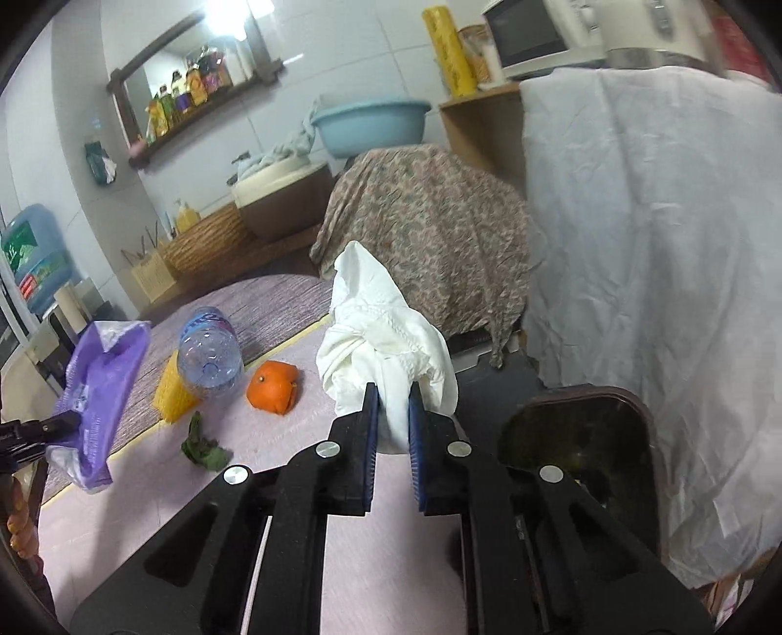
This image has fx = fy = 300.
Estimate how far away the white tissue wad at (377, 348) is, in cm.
13.5
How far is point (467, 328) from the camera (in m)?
0.919
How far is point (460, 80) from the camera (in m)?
0.717
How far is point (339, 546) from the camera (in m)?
0.133
